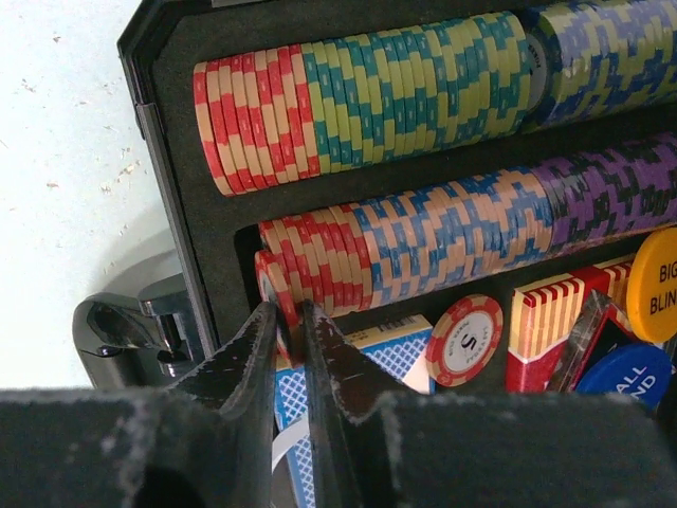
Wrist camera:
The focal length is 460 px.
Do you know how far the fingertips are from the red-white chip seen at (463, 343)? Roughly is fine. Spell it out.
Answer:
Eight centimetres
